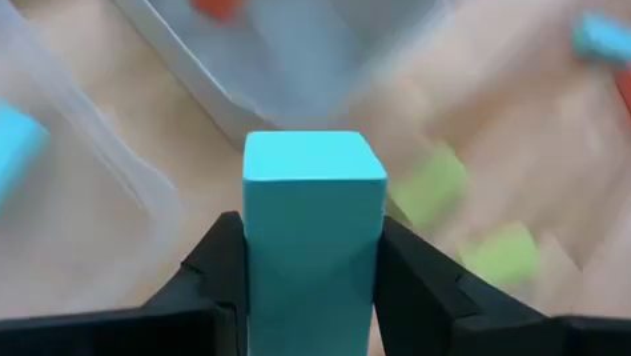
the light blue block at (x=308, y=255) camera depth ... 91 millimetres
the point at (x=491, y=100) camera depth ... 339 millimetres
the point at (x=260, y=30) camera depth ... 283 millimetres
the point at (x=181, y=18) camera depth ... 267 millimetres
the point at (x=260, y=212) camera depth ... 87 millimetres
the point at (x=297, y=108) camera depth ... 279 millimetres
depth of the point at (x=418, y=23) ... 253 millimetres
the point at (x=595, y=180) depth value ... 359 millimetres
